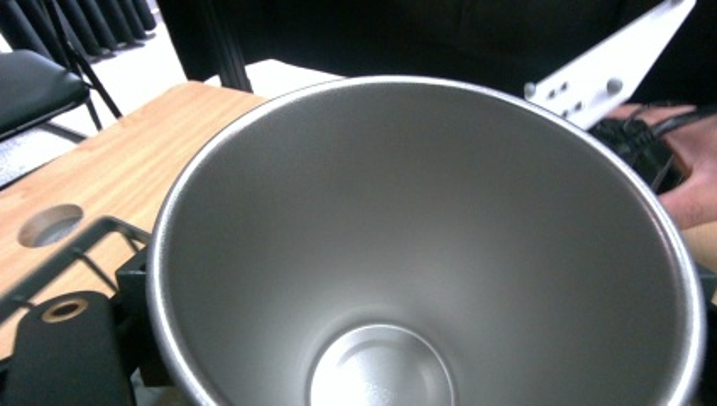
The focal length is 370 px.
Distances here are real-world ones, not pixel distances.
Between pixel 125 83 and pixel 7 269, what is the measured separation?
5.747 ft

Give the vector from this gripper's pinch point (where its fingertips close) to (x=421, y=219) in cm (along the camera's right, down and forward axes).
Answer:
(0.9, -0.3, -0.2)

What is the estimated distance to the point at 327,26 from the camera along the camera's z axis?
1.253 m

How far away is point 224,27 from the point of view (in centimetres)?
125.8

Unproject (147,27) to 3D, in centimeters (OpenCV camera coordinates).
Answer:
(-117.5, -97.9, 203.0)

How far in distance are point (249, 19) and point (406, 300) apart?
1447 millimetres

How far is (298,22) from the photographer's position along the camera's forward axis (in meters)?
1.298

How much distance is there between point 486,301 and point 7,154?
1.934 meters

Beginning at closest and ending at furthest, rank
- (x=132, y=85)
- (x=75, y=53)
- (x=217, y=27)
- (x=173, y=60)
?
(x=75, y=53), (x=217, y=27), (x=132, y=85), (x=173, y=60)

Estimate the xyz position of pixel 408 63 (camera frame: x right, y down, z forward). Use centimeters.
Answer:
(16.3, -46.0, 120.4)

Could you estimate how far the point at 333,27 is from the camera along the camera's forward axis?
1.249 m

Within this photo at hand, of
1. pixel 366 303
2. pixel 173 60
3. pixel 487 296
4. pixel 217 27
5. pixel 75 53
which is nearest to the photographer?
pixel 487 296

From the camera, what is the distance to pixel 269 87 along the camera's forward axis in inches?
65.21

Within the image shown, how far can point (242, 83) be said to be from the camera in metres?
1.421

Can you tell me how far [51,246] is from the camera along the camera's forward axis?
30.1cm

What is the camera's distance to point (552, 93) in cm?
20.8

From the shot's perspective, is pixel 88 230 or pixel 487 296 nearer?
pixel 487 296

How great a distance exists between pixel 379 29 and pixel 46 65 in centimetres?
91.5

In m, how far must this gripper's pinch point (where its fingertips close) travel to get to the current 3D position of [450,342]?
0.042

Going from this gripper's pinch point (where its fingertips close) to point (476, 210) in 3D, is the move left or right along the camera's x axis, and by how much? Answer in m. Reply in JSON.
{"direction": "right", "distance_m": 0.023}

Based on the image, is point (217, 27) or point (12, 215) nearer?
point (12, 215)

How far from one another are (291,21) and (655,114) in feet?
4.363

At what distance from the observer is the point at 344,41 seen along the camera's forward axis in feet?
4.151

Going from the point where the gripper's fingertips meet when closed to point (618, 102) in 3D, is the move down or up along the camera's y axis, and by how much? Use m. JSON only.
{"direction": "up", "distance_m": 0.058}

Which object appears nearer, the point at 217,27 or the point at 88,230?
the point at 88,230

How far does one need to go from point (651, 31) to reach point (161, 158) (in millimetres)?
402

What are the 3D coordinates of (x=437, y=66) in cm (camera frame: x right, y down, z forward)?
(24.8, -43.3, 116.1)
